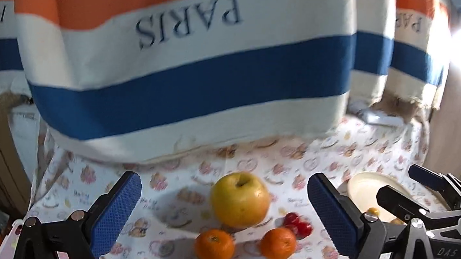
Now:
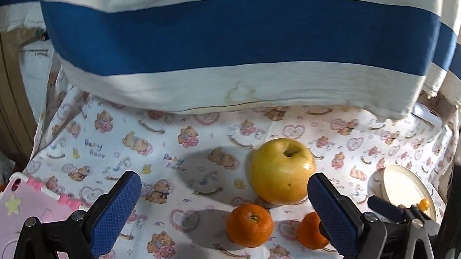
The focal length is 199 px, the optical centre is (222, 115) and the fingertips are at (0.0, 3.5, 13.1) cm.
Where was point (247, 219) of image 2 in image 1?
[209, 242]
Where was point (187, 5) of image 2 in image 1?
[135, 80]
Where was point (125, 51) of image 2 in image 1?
[96, 120]
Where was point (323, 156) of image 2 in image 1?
[283, 181]
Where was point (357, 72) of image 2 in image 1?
[279, 107]
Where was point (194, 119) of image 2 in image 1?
[161, 166]
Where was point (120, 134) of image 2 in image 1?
[102, 184]
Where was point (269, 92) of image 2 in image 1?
[207, 138]
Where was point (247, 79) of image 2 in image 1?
[187, 131]
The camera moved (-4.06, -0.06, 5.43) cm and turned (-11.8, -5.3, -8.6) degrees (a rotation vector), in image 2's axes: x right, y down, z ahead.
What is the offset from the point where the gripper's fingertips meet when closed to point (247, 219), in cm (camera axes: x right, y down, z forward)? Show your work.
Same point in image 1: (209, 242)
Lens distortion: too large to triangulate
Depth ≈ 17.9 cm
Right of the camera ≈ 2.4 cm
Down from the camera ≈ 10.5 cm
From the fingertips = (right, down, depth) − fingertips = (2.4, 10.5, 17.9) − (0.0, 3.5, 13.1) = (2.4, 7.0, 4.8) cm
Between the fingers? no
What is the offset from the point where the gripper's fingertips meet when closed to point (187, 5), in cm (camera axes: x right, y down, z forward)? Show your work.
Same point in image 1: (135, 80)
Lens distortion: too large to triangulate
Depth ≈ 15.2 cm
Right of the camera ≈ -3.1 cm
Down from the camera ≈ -9.6 cm
From the fingertips = (right, down, depth) − fingertips = (-3.1, -9.6, 15.2) − (0.0, 3.5, 13.1) = (-3.1, -13.1, 2.1) cm
Between the fingers? no
